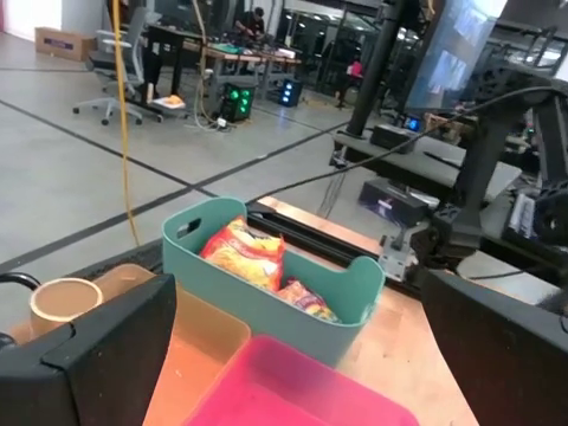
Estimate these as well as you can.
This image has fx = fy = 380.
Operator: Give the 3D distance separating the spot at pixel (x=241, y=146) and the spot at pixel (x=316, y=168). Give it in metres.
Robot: 0.812 metres
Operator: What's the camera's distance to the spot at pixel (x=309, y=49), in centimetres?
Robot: 573.8 centimetres
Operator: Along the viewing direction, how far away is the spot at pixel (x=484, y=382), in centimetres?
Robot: 8.4 centimetres
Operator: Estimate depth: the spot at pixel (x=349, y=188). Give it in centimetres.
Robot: 374.9 centimetres
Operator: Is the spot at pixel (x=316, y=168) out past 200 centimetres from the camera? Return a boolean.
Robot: true
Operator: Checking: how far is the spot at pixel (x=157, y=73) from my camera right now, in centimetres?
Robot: 410.4 centimetres
